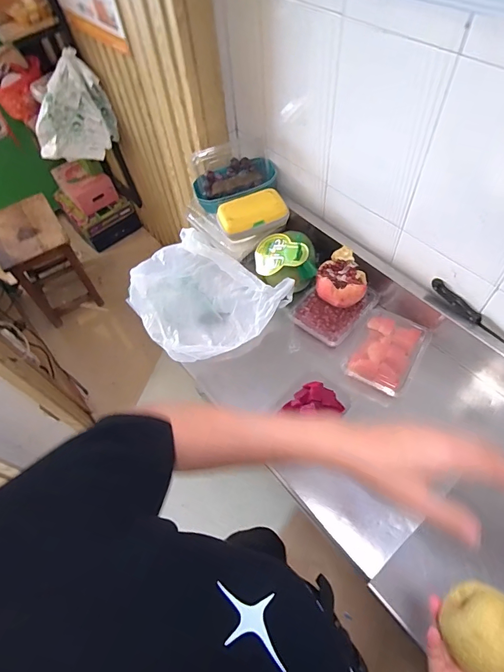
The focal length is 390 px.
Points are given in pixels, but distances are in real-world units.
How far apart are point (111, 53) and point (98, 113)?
0.965 ft

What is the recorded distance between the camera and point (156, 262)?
37.35 inches

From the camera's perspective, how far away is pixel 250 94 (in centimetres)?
88.4

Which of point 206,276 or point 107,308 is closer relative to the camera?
point 206,276

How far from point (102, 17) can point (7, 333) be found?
1016 millimetres

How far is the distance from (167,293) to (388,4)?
2.163 ft

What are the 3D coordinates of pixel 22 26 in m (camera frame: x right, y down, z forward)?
(-0.795, -1.075, 1.360)

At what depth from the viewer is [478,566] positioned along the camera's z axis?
608 millimetres

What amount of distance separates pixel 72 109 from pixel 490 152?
5.107 feet

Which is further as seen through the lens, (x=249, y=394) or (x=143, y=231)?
(x=143, y=231)

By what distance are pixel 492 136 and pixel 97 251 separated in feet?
6.655

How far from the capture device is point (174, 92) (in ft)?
2.907

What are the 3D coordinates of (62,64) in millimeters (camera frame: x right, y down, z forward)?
(-697, -998, 1440)

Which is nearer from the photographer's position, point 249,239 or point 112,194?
point 249,239

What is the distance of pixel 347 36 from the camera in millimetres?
622

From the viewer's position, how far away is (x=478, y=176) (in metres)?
0.593

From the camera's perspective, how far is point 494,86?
1.669ft

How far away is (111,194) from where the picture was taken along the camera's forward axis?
2.071m

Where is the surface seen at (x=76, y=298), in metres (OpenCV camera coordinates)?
(-0.877, -0.189, 1.959)

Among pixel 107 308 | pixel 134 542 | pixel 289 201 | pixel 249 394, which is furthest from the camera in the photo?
pixel 107 308

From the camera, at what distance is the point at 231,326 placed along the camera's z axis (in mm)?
887

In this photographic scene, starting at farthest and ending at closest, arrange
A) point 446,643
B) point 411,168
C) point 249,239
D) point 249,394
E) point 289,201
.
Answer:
1. point 289,201
2. point 249,239
3. point 249,394
4. point 411,168
5. point 446,643

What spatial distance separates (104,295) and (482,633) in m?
1.967
